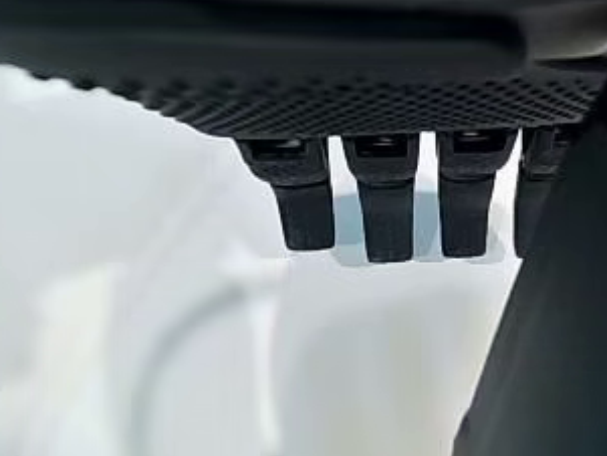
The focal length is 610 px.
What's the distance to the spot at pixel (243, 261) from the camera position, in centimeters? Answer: 22.9cm
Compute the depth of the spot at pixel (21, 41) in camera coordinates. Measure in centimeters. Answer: 6.9cm
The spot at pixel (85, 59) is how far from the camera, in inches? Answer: 2.8in
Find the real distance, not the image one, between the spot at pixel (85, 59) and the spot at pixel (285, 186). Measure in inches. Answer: 2.8in
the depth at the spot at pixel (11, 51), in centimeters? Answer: 7.2cm
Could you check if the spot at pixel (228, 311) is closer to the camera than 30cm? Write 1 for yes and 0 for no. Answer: 1
